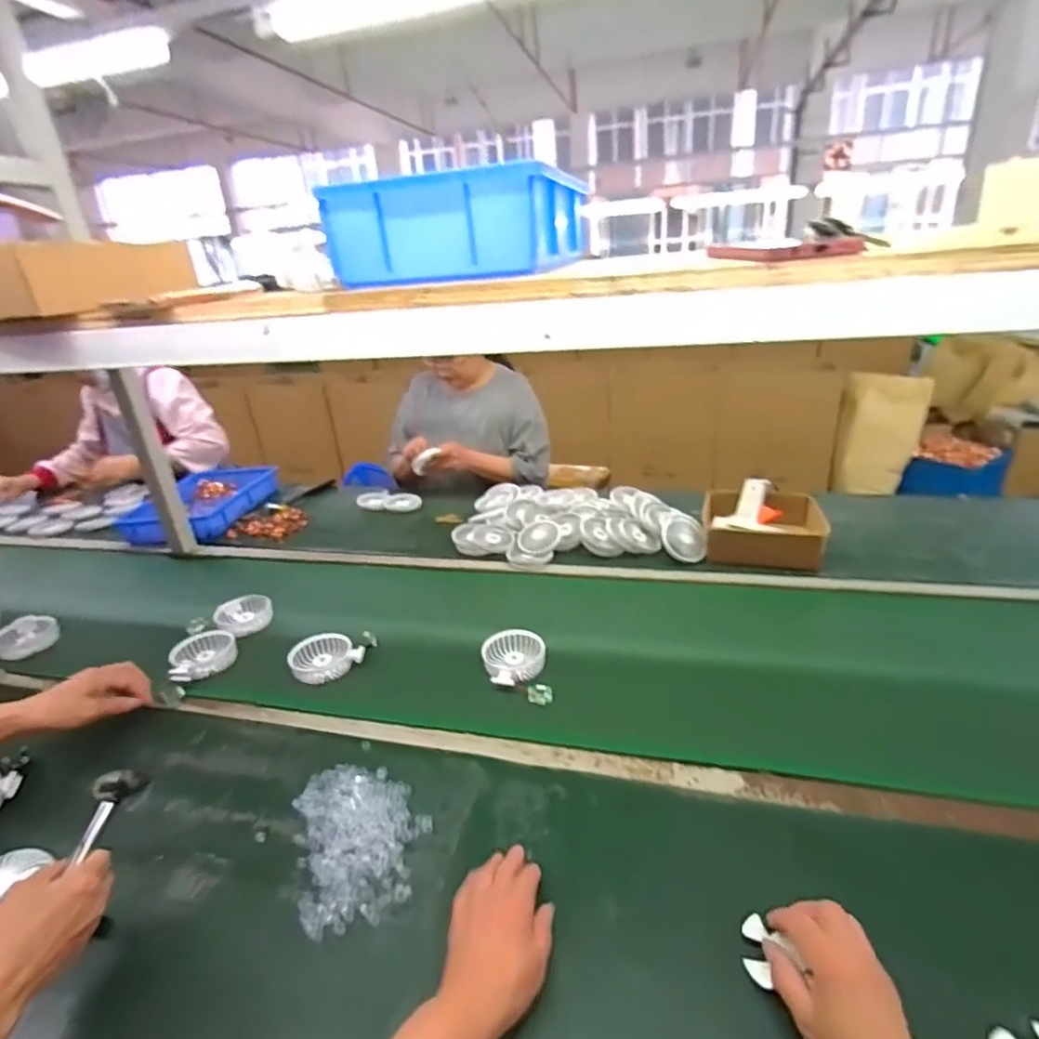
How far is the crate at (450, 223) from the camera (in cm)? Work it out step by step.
Edge pixels: (324, 236), (585, 203)
Physical size ~ 30.7 cm
Apparent size = sqrt((585 - 324)**2 + (236 - 203)**2) = 263 px
Focal length ~ 580 px
Depth = focal length * physical size / apparent size = 580 * 30.7 / 263 = 67.7 cm
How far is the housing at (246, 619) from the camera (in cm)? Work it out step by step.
Edge pixels: (215, 626), (273, 605)
Physical size ~ 10.7 cm
Apparent size = sqrt((273 - 215)**2 + (626 - 605)**2) = 62 px
Depth = focal length * physical size / apparent size = 580 * 10.7 / 62 = 100.1 cm
